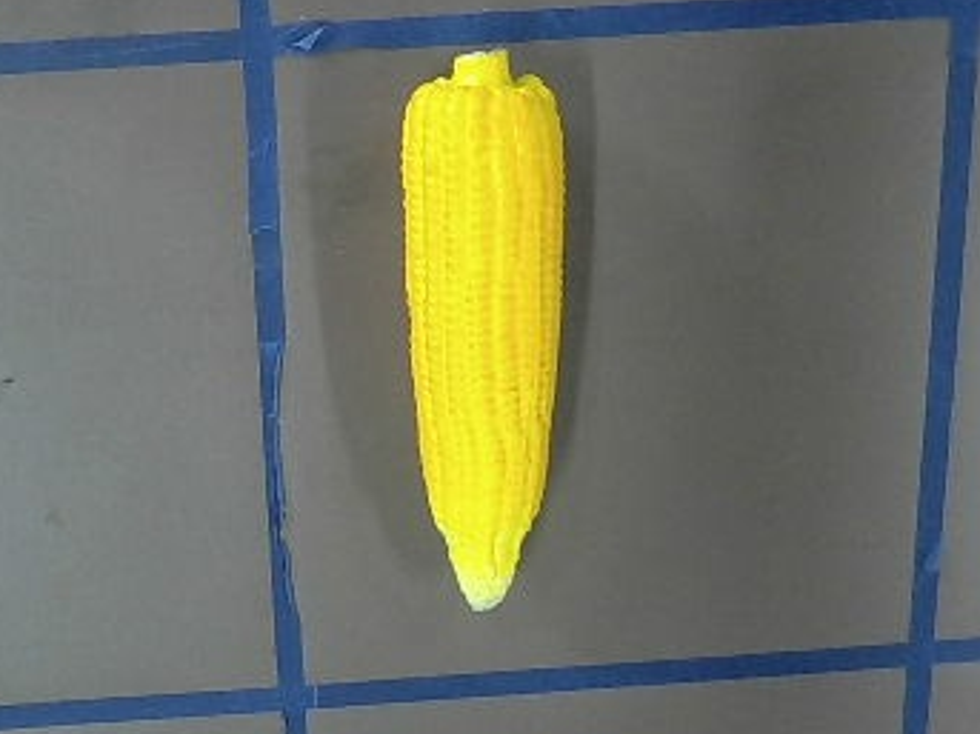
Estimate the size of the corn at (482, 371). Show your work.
True size ≈ 18.6 cm
Endpoints: (482, 52), (482, 609)
Size in the image = 609 - 52 = 557 px
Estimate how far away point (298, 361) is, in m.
0.46
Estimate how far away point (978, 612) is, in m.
0.49
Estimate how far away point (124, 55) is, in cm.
43.2
